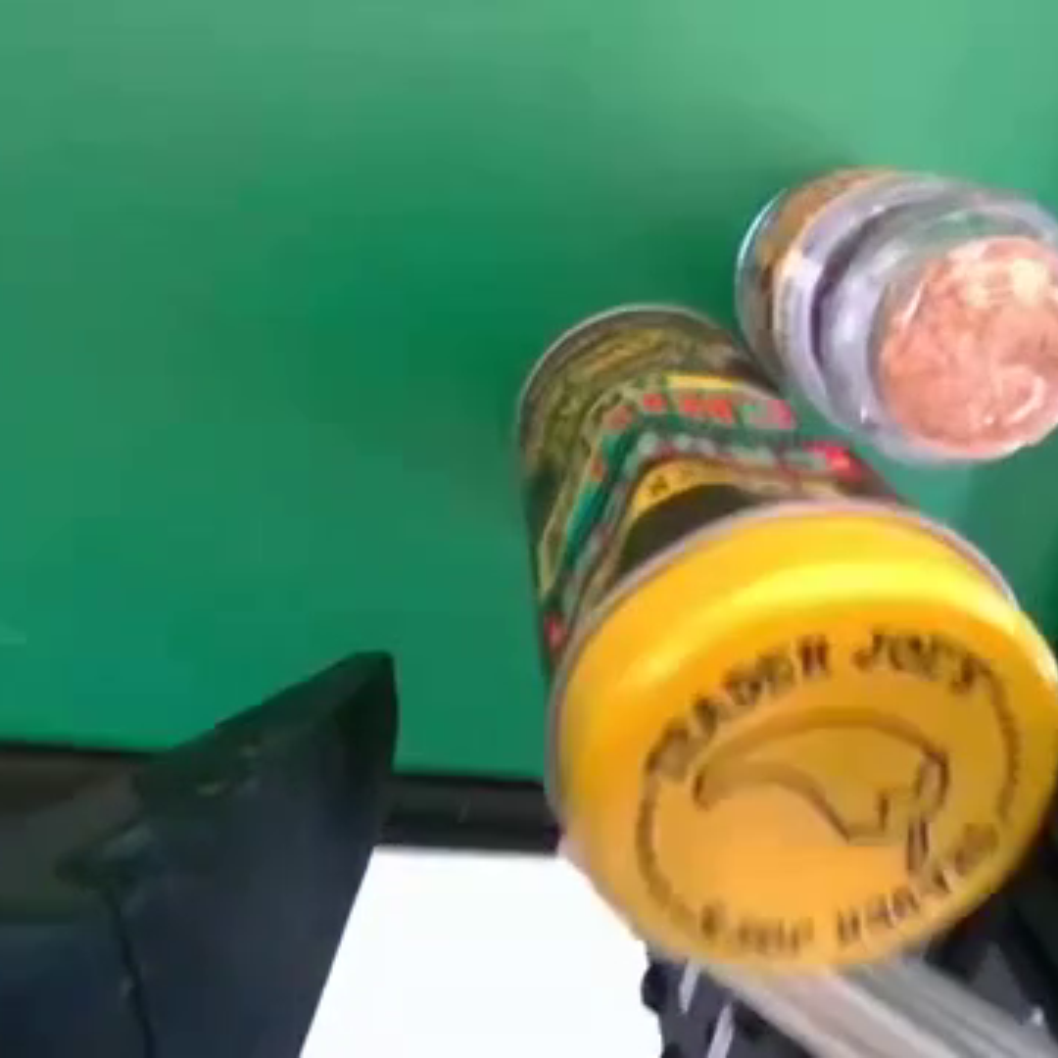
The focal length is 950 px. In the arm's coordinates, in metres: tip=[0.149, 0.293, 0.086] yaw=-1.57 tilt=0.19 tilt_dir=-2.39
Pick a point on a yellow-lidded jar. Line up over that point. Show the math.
Yellow-lidded jar: at (800, 747)
Where the gripper would land: (724, 685)
Gap right in the picture ≈ 0.001 m
Gap up in the picture ≈ 0.010 m (measured parallel to the ground, though from here the point appears below the landing spot)
Picture right, in the arm's axes = (cos(yaw), sin(yaw)) = (cos(-1.57), sin(-1.57)) = (0.001, -1.000)
Picture up, in the arm's axes = (-sin(yaw), cos(yaw)) = (1.000, 0.001)
Move = gap right × picture right + gap up × picture up = 0.001 × (0.001, -1.000) + 0.010 × (1.000, 0.001) = (0.010, -0.001) m
Goal = tip + move = (0.149, 0.293) + (0.010, -0.001) = (0.159, 0.292) m
Distance to move = √(0.010² + (-0.001)²) = 0.010 m
Lined up before the move (within 0.02 m)? 0.010 < 0.02, so yes
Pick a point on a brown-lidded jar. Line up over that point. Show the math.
Brown-lidded jar: at (933, 310)
Where the gripper would land: (724, 685)
Gap right in the picture ≈ 0.034 m
Gap up in the picture ≈ 0.033 m
Picture right, in the arm's axes = (cos(yaw), sin(yaw)) = (cos(-1.57), sin(-1.57)) = (0.001, -1.000)
Picture up, in the arm's axes = (-sin(yaw), cos(yaw)) = (1.000, 0.001)
Move = gap right × picture right + gap up × picture up = 0.034 × (0.001, -1.000) + 0.033 × (1.000, 0.001) = (0.033, -0.034) m
Goal = tip + move = (0.149, 0.293) + (0.033, -0.034) = (0.182, 0.259) m
Distance to move = √(0.033² + (-0.034)²) = 0.047 m
Lined up before the move (within 0.02 m)? 0.047 ≥ 0.02, so no
